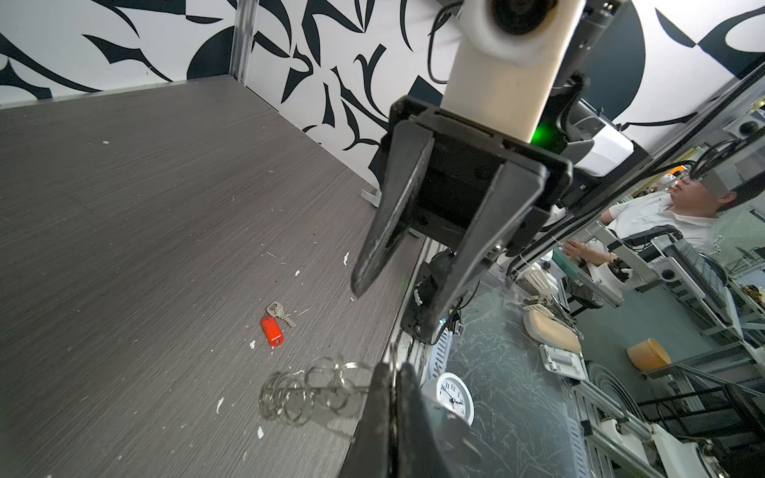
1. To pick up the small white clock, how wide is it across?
The small white clock: about 5.3 cm.
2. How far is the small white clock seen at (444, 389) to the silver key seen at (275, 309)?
~31.1 cm
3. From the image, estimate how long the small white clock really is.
Around 8.7 cm, longest side.
